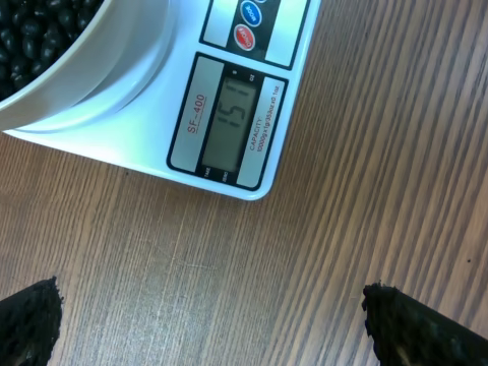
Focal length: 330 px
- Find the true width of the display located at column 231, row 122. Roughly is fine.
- About 0.02 m.
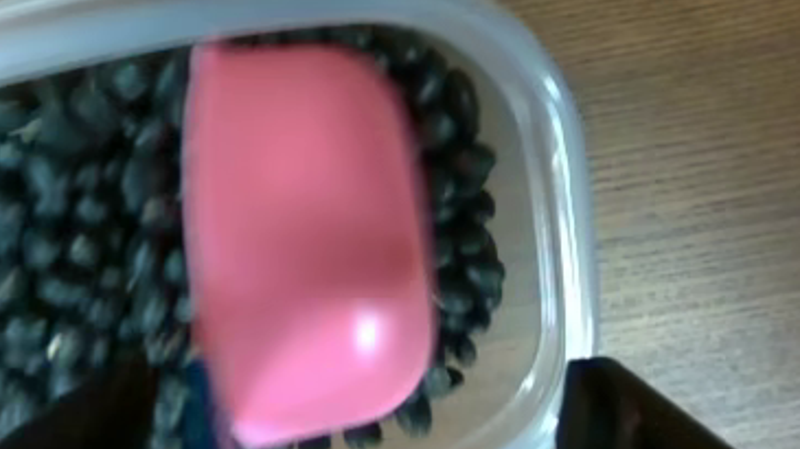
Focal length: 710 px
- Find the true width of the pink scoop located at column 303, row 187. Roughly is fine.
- About 0.04 m.
